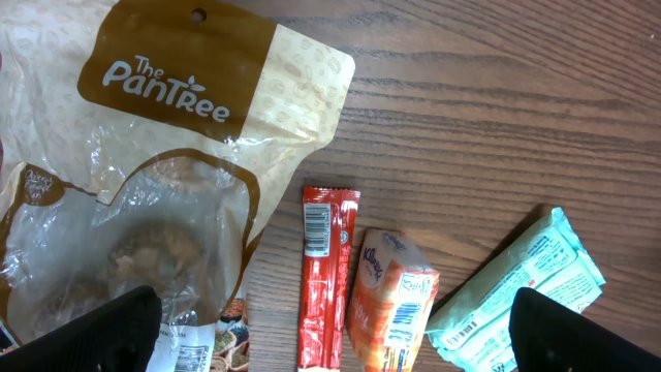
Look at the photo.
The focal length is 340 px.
Taking the gripper as zero, is the teal packet @ 544,264's sideways error toward the camera's right or left? right
Someone behind the camera is looking at the orange packet @ 396,285. Which way should they turn their head to see the teal packet @ 544,264, right or left? right
